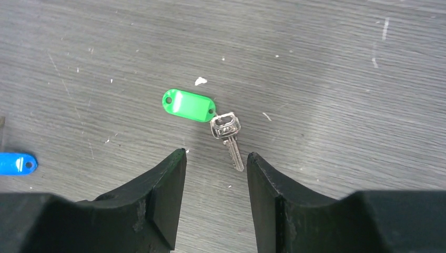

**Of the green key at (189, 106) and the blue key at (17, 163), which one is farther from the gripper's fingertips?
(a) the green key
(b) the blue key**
(b) the blue key

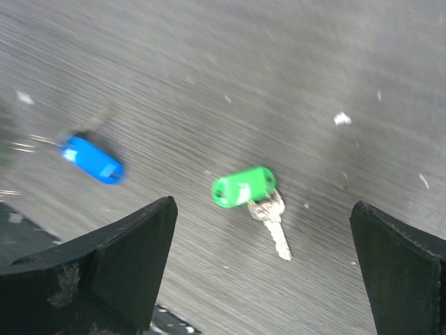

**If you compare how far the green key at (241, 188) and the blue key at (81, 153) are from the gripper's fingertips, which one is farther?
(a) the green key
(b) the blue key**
(b) the blue key

